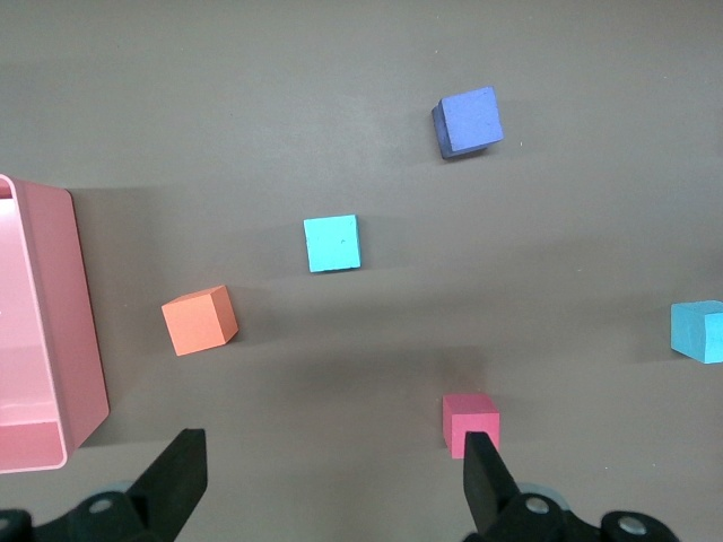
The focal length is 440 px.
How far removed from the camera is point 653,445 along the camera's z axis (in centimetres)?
60.6

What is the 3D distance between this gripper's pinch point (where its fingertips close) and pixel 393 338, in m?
0.414

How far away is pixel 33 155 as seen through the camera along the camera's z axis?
53.0 centimetres

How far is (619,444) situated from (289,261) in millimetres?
519

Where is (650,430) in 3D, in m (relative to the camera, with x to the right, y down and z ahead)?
(0.396, 0.215, 0.603)

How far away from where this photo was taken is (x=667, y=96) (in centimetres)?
53.5

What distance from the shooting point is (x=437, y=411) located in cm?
59.2

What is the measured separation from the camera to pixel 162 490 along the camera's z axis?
0.385 ft

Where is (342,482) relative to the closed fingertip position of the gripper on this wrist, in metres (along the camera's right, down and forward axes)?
(-0.020, 0.225, 0.440)

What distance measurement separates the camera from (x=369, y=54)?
1.709 ft

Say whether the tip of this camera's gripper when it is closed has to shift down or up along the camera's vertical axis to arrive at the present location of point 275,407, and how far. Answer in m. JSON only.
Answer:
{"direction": "down", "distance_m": 0.114}

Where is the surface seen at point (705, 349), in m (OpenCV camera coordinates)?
(0.414, 0.089, 0.527)

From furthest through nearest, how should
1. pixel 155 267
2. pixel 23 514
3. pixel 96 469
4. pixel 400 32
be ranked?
pixel 96 469, pixel 155 267, pixel 400 32, pixel 23 514

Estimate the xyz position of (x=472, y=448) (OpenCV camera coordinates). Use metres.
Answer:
(0.034, 0.055, 0.138)

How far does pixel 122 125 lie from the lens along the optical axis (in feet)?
1.729

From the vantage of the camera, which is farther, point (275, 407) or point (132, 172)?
point (275, 407)

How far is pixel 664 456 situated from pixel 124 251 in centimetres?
78.1

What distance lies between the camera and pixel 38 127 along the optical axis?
0.525m

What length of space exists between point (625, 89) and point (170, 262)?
23.84 inches

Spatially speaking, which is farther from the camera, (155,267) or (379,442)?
(379,442)

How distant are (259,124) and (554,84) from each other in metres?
0.363

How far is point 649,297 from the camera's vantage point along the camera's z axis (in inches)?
22.58

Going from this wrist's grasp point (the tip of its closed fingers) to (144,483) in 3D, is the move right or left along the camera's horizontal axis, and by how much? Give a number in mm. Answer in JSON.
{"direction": "left", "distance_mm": 48}

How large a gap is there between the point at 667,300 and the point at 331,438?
48.4cm

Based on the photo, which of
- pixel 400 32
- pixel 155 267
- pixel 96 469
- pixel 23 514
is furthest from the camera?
pixel 96 469

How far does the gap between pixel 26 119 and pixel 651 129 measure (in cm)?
76.5
